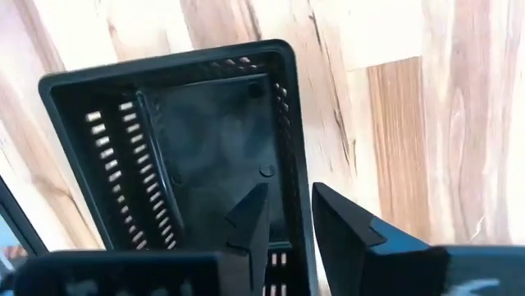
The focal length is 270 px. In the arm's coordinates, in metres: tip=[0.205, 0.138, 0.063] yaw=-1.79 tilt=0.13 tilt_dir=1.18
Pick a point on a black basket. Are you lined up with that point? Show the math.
Black basket: at (177, 123)
Going straight down, the gripper lands at: (297, 140)
Offset right in the image ≈ -0.080 m
Offset up in the image ≈ 0.011 m
Image right, in the arm's axes = (cos(yaw), sin(yaw)) = (cos(-1.79), sin(-1.79)) = (-0.217, -0.976)
Image up, in the arm's axes = (-sin(yaw), cos(yaw)) = (0.976, -0.217)
Move = offset right × image right + offset up × image up = -0.080 × (-0.217, -0.976) + 0.011 × (0.976, -0.217) = (0.028, 0.076) m
New position = tip + move = (0.205, 0.138) + (0.028, 0.076) = (0.233, 0.214) m
Length of the move = √(0.028² + 0.076²) = 0.081 m
Lined up (within 0.02 m)? 0.081 ≥ 0.02, so no
